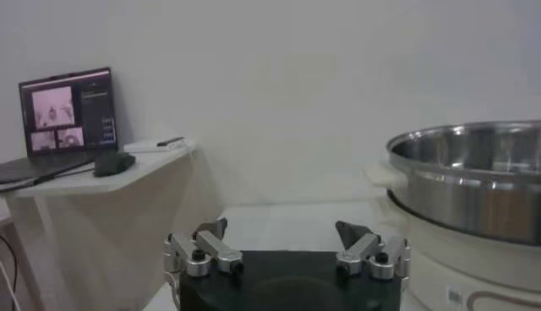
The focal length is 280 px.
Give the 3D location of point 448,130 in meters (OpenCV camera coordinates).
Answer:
(0.309, -0.046, 0.482)

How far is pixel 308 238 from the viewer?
0.610 metres

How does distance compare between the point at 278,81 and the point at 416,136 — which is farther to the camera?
the point at 278,81

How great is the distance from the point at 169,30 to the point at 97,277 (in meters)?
0.929

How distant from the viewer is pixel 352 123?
0.713 m

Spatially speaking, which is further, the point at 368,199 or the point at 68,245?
the point at 68,245

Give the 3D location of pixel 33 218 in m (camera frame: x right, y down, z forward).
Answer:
(-0.766, 0.198, 0.883)

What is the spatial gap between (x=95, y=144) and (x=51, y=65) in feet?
1.008

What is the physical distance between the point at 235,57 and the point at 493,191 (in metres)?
0.640

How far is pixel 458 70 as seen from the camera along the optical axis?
63.0 centimetres

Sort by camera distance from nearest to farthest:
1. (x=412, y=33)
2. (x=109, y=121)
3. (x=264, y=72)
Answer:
1. (x=412, y=33)
2. (x=264, y=72)
3. (x=109, y=121)

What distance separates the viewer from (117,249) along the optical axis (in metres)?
0.983

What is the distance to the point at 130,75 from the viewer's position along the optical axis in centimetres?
83.0

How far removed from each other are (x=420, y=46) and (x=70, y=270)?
1.397 metres

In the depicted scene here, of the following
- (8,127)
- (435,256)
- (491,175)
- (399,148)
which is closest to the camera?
(491,175)

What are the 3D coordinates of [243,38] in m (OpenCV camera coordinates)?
(-0.073, -0.310, 0.728)

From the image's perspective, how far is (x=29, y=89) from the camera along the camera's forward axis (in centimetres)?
89.3

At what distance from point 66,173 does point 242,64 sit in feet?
1.631

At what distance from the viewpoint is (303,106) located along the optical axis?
0.733 m

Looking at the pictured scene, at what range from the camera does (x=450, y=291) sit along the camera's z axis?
342mm

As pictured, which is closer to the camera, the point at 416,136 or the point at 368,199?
the point at 416,136

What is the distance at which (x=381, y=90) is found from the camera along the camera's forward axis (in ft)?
2.229

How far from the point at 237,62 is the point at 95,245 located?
2.770ft
